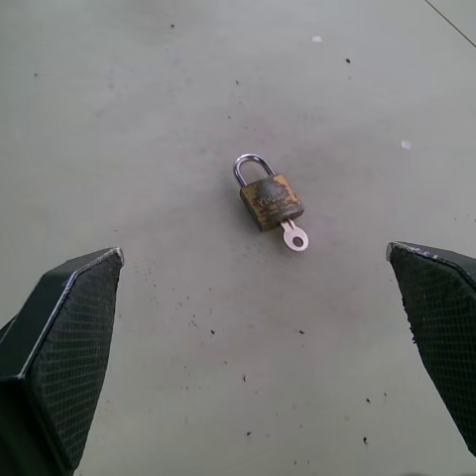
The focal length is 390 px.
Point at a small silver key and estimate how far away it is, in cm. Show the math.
Position in the image: (293, 235)
Edge pixels: (292, 220), (298, 251)
Apparent span = √((298 − 292)² + (251 − 220)²) = 32 px
True span ≈ 1.6 cm
Distance = focal length × true span ÷ apparent span = 390 × 1.6 ÷ 32 = 19.5 cm
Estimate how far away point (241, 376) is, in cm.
15.8
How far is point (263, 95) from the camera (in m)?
0.235
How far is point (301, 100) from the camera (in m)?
0.236
